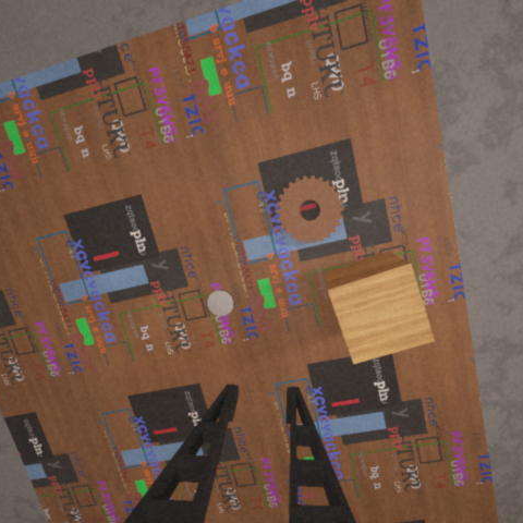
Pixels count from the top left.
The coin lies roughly 10.8 centimeters from the fingertips.
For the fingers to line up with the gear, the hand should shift 3.4 centimeters to the right.
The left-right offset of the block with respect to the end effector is 6.2 centimeters to the right.
